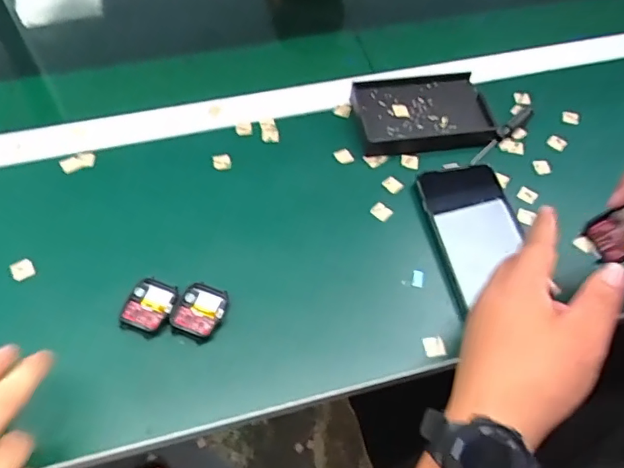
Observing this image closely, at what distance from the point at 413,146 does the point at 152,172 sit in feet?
0.860

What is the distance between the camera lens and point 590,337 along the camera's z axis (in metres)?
0.293

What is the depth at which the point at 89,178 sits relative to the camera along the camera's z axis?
499 mm

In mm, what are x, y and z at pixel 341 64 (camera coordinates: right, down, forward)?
(40, -225, 675)

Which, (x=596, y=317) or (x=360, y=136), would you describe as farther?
(x=360, y=136)

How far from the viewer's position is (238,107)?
55.6 centimetres

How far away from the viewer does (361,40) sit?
26.21 inches

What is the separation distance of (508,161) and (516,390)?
11.90 inches

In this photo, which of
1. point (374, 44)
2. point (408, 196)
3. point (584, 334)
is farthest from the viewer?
point (374, 44)

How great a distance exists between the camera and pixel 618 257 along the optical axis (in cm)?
36.9

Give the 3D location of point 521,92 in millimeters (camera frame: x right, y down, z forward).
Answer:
(238, -161, 579)

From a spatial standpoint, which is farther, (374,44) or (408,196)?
(374,44)

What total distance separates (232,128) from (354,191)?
0.148 m

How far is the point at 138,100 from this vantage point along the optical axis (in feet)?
2.270

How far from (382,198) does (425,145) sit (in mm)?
75

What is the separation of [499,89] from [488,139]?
0.299 feet

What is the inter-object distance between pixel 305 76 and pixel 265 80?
0.177ft

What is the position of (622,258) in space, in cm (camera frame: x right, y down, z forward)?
(22.4, 1.8, 36.8)

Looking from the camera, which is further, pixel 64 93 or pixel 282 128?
pixel 64 93

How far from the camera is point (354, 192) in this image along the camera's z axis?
500mm

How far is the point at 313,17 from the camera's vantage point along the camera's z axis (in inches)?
47.66

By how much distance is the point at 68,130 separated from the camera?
21.34 inches

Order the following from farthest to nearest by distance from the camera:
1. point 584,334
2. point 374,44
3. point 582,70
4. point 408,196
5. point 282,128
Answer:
point 374,44 > point 582,70 > point 282,128 > point 408,196 > point 584,334
